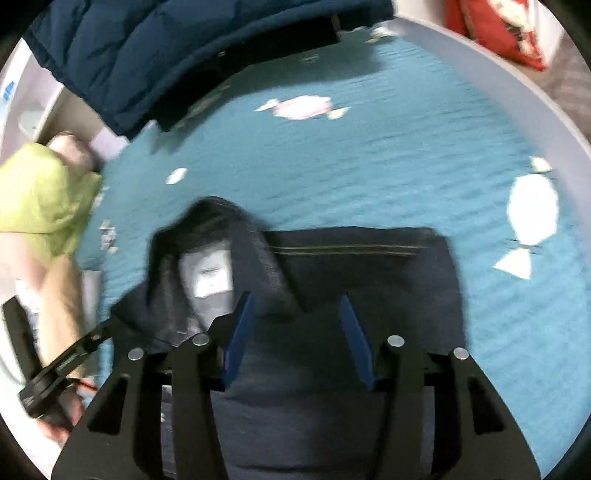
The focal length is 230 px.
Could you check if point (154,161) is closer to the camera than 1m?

Yep.

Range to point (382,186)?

Roughly 0.228m.

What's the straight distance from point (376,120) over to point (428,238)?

It's about 0.185m.

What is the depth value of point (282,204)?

Depth: 0.263m.

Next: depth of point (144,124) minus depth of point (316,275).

Something like 0.138m.

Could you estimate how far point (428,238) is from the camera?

The camera is 0.182m from point (428,238).

